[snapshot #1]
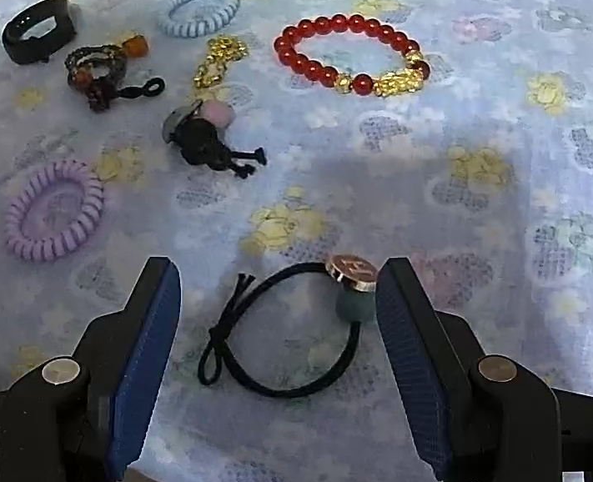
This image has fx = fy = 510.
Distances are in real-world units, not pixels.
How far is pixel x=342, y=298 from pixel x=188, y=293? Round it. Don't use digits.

Six centimetres

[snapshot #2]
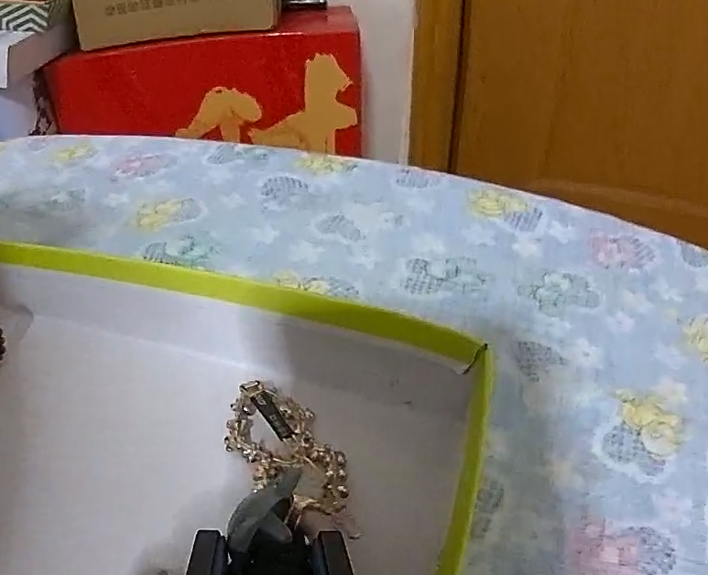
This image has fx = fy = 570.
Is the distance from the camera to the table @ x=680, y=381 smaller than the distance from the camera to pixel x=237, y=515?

No

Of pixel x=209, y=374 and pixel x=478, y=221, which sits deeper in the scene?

Pixel x=478, y=221

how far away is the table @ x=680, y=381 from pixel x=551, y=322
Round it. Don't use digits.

Six centimetres

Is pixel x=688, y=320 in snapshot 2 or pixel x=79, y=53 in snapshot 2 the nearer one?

Pixel x=688, y=320 in snapshot 2

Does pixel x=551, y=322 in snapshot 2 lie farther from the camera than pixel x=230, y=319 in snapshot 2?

Yes

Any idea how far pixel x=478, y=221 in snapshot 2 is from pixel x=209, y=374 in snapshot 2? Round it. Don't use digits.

Fourteen centimetres

